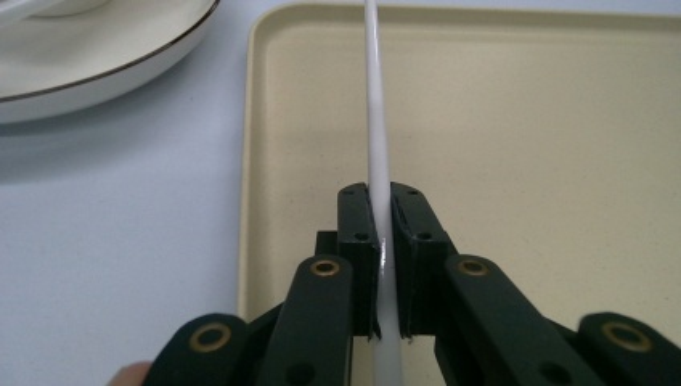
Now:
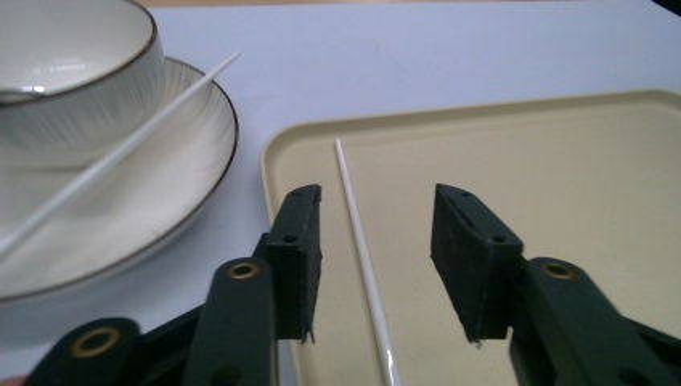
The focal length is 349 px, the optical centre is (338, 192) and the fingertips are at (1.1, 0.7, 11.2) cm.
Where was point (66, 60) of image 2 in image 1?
out of view
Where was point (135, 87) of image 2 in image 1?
out of view
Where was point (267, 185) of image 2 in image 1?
[252, 69]
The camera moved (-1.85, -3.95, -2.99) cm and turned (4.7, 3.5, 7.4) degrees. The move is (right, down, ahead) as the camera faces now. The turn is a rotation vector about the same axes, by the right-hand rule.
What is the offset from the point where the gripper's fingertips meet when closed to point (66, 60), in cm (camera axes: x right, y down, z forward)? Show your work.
In image 1: out of view, so can't triangulate
Depth by eye ≈ 20.8 cm
Right of the camera ≈ -16.4 cm
Down from the camera ≈ -8.0 cm
Offset = (right, down, depth) - fingertips = (-16.4, -8.0, 20.8) - (1.1, 0.7, 11.2) = (-17.5, -8.7, 9.6) cm
Would closing now pinch that exact spot? no
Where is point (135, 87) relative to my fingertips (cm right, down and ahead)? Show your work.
In image 1: out of view, so can't triangulate
Depth by eye ≈ 16.8 cm
Right of the camera = (x - centre x) · depth / focal length = (135 - 338) · 16.8 / 349 = -9.8 cm
Down from the camera = (y - centre y) · depth / focal length = (87 - 192) · 16.8 / 349 = -5.1 cm
Offset = (right, down, depth) - fingertips = (-9.8, -5.1, 16.8) - (1.1, 0.7, 11.2) = (-10.9, -5.8, 5.6) cm
Would closing now pinch that exact spot? no
